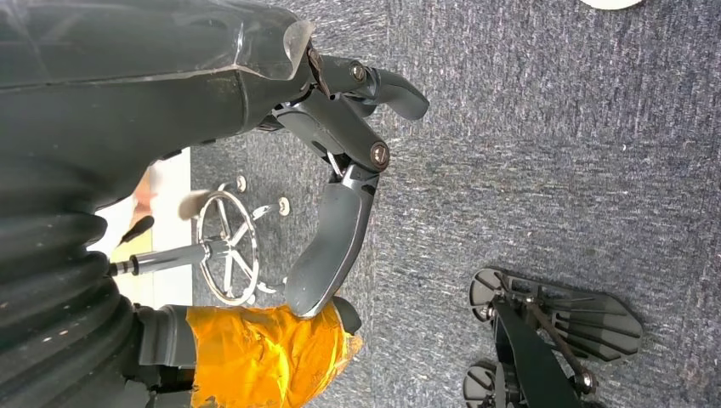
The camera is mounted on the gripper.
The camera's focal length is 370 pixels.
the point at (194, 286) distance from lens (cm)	114.8
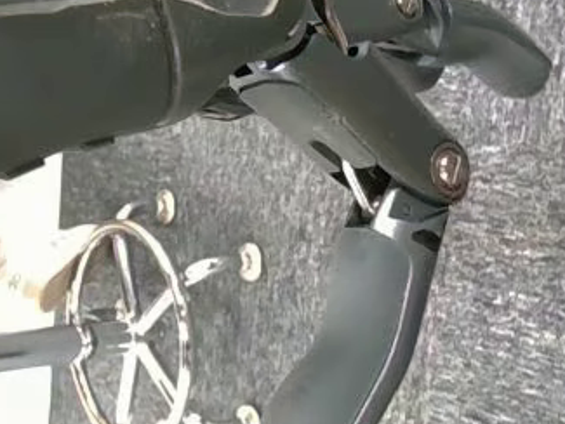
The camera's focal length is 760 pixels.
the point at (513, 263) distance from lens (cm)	61.3
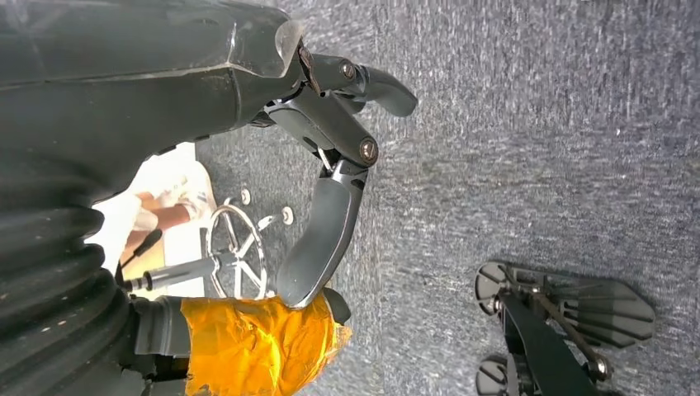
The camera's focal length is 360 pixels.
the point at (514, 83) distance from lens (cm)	49.9
